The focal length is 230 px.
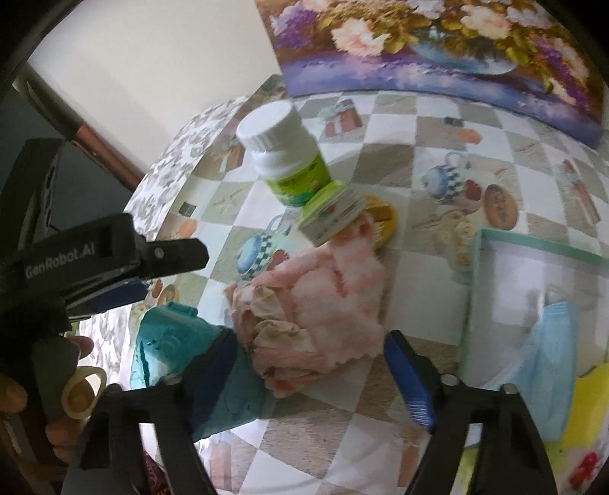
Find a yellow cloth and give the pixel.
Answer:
(590,400)

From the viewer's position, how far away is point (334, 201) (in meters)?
0.148

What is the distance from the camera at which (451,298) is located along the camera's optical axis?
152 millimetres

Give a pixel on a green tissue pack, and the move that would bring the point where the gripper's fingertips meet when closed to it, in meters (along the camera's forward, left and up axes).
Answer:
[331, 217], offset (0.022, -0.014, 0.070)

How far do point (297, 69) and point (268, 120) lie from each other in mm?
279

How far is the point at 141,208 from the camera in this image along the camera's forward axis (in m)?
0.394

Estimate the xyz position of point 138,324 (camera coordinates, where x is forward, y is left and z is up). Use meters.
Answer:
(0.248, 0.228, -0.076)

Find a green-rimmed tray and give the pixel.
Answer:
(533,244)

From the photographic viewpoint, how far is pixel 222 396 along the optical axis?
0.118m

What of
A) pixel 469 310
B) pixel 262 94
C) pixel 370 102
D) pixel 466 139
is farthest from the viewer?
pixel 262 94

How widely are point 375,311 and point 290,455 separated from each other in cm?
13.6

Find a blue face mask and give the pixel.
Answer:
(548, 354)

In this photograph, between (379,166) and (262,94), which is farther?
(262,94)

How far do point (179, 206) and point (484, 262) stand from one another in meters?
0.363

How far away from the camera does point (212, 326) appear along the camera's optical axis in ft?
0.411

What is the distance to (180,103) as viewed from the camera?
0.521 metres

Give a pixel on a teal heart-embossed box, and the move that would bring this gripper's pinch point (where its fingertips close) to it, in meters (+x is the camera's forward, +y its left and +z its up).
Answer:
(171, 343), offset (-0.015, 0.080, -0.007)

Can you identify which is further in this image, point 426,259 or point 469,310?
point 426,259

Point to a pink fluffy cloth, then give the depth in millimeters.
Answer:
(316, 305), 147 millimeters

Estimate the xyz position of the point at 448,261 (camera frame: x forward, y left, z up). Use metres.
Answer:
(0.163, -0.112, 0.005)

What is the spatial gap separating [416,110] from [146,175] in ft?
2.021

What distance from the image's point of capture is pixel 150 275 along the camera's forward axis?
88 mm

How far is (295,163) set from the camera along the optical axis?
170mm
